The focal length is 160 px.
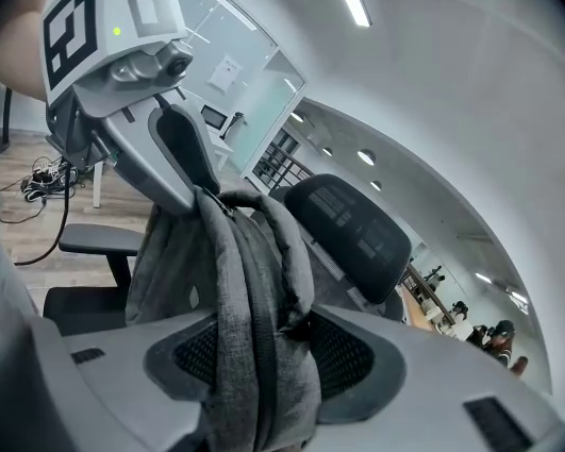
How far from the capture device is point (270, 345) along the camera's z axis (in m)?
0.08

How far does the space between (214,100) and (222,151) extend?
1.51 meters

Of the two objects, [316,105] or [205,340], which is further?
[316,105]

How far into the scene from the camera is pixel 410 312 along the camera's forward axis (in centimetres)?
117.5

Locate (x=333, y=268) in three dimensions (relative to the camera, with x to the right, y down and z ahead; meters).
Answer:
(0.130, 0.107, 0.390)

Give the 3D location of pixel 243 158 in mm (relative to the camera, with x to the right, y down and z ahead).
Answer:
(-817, -1421, 3190)

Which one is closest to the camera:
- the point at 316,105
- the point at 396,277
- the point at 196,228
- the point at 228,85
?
the point at 196,228

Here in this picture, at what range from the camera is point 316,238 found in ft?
1.39

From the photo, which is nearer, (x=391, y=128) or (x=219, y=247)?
(x=219, y=247)

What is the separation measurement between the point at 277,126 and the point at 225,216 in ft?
10.91

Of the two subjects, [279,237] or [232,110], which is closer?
[279,237]

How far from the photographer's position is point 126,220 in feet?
2.88

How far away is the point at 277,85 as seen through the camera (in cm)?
244.6

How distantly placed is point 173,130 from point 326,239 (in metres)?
0.38

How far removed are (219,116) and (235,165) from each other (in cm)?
208.0

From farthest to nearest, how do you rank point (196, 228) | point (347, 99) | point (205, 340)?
point (347, 99) > point (196, 228) > point (205, 340)

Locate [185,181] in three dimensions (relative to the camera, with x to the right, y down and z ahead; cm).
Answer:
(-7.3, -3.5, 10.8)

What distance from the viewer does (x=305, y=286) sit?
101mm

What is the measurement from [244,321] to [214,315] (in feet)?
0.06

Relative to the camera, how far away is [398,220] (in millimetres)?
4608

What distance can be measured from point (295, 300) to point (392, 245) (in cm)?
31.8

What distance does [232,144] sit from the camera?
3.31 m

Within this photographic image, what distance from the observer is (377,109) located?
1918 millimetres
